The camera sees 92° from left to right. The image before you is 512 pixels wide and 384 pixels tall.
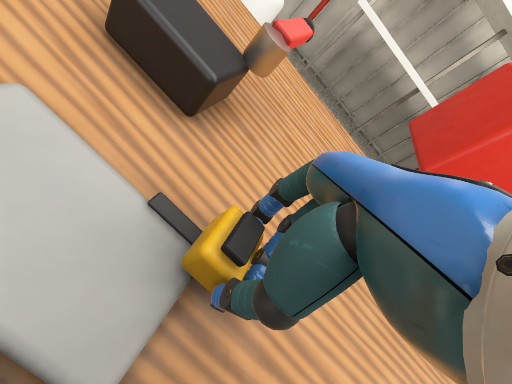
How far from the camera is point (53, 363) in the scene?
0.109 metres

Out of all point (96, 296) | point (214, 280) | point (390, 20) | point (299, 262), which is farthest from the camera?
point (390, 20)

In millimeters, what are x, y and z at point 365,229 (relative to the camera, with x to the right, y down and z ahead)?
(32, 11, 71)

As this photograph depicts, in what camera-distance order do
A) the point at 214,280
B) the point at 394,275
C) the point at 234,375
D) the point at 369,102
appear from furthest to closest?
the point at 369,102
the point at 234,375
the point at 214,280
the point at 394,275

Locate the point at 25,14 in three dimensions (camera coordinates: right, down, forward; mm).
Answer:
(-186, -143, 198)

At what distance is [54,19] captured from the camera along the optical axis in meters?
0.213

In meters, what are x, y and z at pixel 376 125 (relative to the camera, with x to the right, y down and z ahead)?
(1.607, -0.887, 3.266)

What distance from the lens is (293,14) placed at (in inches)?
115.61

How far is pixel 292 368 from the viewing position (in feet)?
0.692

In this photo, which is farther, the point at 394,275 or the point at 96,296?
the point at 96,296

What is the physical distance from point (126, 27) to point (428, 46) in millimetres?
3425

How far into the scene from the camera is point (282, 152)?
363 millimetres

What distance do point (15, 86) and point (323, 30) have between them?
3.461 m

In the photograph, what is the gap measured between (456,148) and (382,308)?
44.88 inches

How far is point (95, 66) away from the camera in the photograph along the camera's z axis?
21.9cm

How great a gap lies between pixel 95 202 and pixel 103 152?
0.058m

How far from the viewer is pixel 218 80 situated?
0.232m

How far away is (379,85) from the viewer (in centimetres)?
300.4

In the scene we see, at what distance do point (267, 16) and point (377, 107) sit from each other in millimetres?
1975

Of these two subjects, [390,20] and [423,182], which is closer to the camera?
[423,182]

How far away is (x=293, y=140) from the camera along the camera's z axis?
0.403m

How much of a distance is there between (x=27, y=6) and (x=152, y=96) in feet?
0.365

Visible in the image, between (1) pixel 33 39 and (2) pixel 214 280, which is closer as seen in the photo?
(2) pixel 214 280
